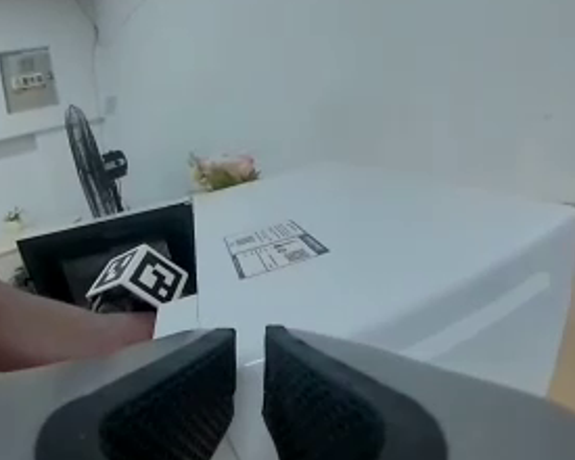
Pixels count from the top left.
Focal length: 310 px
I want to know how far the spot at (373, 289) is from the camera. Measure in m. Answer: 0.184 metres
Who's farther from the camera here, the spot at (291, 151) or the spot at (456, 88)? Answer: the spot at (291, 151)
Tell me the distance from the camera to the spot at (475, 295). Measure in m. Answer: 0.176 metres
Camera distance of the spot at (199, 310)? Measure in m. Answer: 0.192 metres
Guess how far the spot at (153, 47) is from the lens. Measure in m. Answer: 1.600 metres
I'd like the distance from the camera to the spot at (507, 126). Measure in m. Answer: 0.693 metres
what is distance between the spot at (291, 151) and the spot at (507, 126)
Measure in m. Answer: 0.751 metres
I need the actual distance from the spot at (475, 295) to the spot at (153, 47), not the on-screen one. Measure in m. Answer: 2.041 metres
